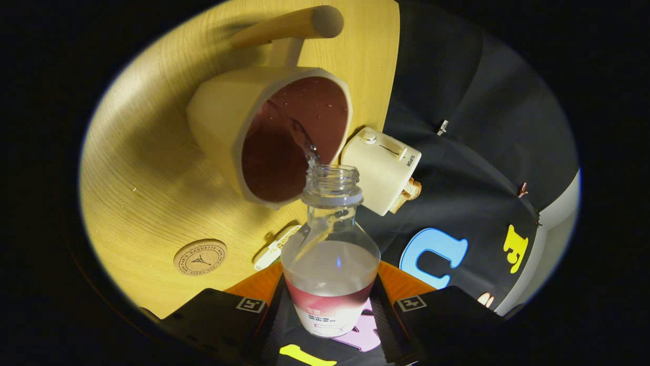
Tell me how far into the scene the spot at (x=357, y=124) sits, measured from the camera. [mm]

398

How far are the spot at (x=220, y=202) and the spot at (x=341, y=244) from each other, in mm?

170

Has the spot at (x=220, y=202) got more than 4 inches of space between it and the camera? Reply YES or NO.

YES

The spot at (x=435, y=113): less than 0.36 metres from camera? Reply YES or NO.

NO

